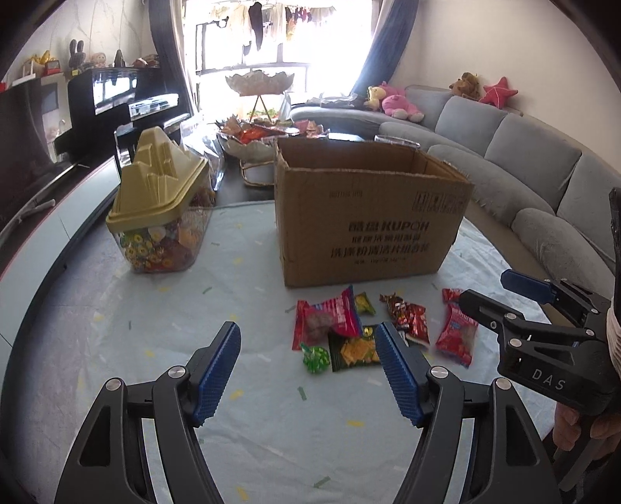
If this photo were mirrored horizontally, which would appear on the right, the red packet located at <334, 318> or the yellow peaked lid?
the yellow peaked lid
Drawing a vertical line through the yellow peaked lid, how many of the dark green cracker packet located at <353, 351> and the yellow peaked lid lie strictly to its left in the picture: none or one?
none
